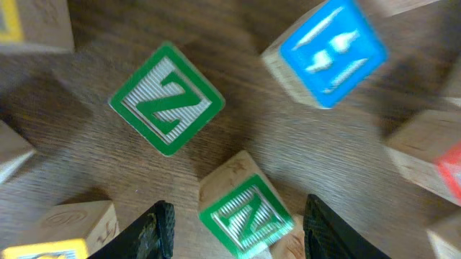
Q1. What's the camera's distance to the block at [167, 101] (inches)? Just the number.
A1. 3.3

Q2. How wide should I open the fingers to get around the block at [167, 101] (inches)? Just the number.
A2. 1.2

